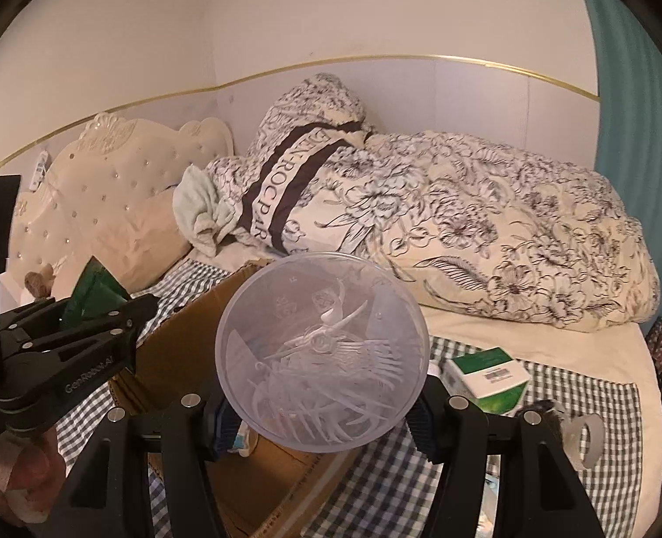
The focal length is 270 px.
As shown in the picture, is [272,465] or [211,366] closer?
[272,465]

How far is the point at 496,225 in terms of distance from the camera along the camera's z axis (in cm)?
43.7

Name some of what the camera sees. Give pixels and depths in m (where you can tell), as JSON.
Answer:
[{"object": "green-white box", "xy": [488, 374], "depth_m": 0.257}, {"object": "tape roll", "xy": [586, 436]}, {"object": "clear round plastic jar", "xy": [321, 352]}]

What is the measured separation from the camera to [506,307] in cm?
39.9

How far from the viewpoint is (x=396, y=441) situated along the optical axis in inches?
11.07

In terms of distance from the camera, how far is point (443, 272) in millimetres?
435

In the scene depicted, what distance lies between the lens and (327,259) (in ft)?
0.301

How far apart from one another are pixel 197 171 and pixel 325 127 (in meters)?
0.415

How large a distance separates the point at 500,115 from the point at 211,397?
119.4 centimetres

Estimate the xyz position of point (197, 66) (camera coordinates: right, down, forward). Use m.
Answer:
(-0.832, -1.303, 1.204)

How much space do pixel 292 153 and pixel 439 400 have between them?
0.563m

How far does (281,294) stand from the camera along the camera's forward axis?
0.090 m

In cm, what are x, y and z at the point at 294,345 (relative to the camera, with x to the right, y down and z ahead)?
(-1.2, 2.5, 8.7)

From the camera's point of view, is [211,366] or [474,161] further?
[474,161]

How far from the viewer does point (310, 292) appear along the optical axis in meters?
0.092

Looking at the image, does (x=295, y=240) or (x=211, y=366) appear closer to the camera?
(x=211, y=366)

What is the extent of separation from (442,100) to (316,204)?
32.70 inches

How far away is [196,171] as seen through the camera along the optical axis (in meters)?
0.727
